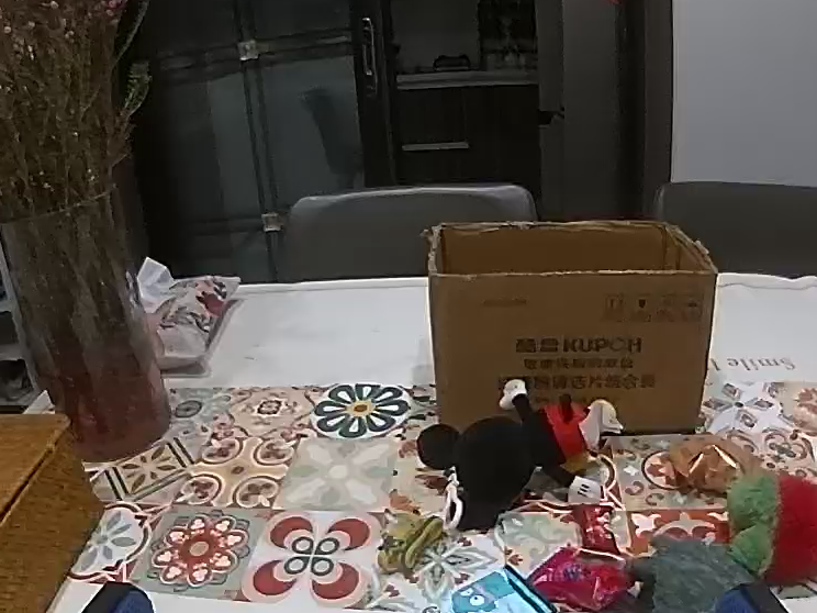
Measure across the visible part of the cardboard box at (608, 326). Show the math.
Actual size ≈ 22.9 cm
Opposite edges: (431, 326), (711, 326)
Apparent size = 711 - 431 = 280 px
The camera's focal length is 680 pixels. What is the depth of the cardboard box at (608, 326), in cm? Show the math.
Distance from the camera = focal length * actual size / apparent size = 680 * 22.9 / 280 = 55.6 cm
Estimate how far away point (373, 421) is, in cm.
63.1
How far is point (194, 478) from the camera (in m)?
0.571
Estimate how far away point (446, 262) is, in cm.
65.3
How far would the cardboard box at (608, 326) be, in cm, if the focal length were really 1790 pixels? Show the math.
Distance from the camera = focal length * actual size / apparent size = 1790 * 22.9 / 280 = 146.4 cm
